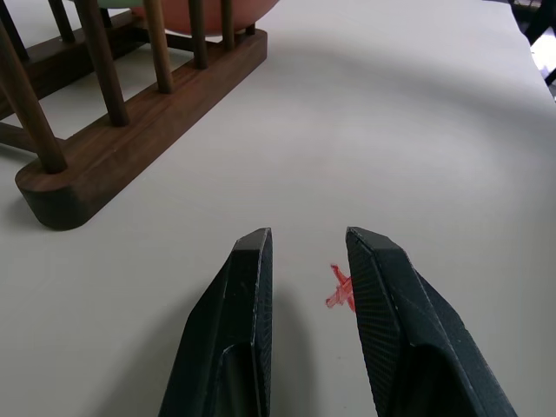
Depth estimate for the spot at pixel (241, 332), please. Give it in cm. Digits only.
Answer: 6.2
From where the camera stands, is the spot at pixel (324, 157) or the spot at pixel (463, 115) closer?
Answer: spot at pixel (324, 157)
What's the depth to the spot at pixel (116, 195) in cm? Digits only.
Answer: 15.4
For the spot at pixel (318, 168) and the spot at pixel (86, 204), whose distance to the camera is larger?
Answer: spot at pixel (318, 168)
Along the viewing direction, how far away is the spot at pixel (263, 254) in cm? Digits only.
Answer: 8.4
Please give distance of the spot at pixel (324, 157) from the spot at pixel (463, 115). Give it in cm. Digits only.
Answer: 11.4
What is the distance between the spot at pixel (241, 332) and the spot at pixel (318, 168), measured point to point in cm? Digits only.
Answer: 12.5
